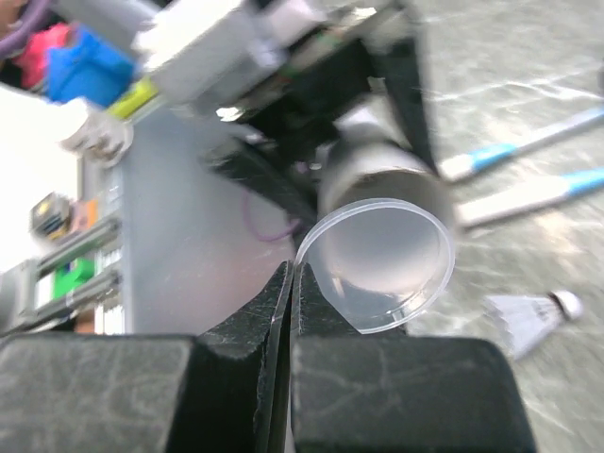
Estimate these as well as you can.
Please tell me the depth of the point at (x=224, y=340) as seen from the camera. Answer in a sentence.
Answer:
The point at (x=224, y=340) is at a depth of 7.4 centimeters.
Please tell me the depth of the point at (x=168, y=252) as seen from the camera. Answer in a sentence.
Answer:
The point at (x=168, y=252) is at a depth of 66.7 centimeters.
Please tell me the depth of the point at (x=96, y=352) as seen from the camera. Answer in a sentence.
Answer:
The point at (x=96, y=352) is at a depth of 3.3 centimeters.
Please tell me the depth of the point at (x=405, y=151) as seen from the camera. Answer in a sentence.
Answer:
The point at (x=405, y=151) is at a depth of 20.0 centimeters.
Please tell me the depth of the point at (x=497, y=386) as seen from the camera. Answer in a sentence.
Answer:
The point at (x=497, y=386) is at a depth of 3.1 centimeters.
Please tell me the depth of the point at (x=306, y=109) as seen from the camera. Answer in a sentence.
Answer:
The point at (x=306, y=109) is at a depth of 20.1 centimeters.
